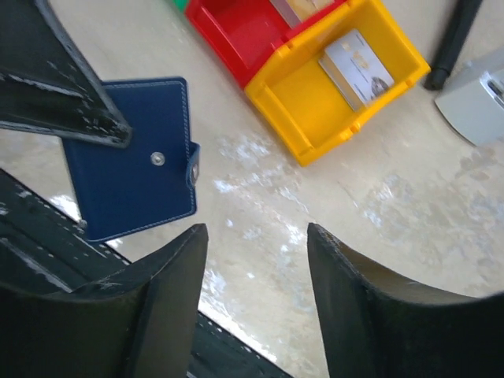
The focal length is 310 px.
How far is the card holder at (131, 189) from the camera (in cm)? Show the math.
Physical size ~ 10.1 cm
Edge pixels: (117, 81), (148, 227)
Size in the image = sqrt((148 - 117)**2 + (227 - 81)**2) = 149 px
Depth = focal length * physical size / size in the image = 310 * 10.1 / 149 = 21.0 cm
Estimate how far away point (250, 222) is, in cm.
39.5
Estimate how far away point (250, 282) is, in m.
0.39
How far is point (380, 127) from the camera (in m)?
0.42
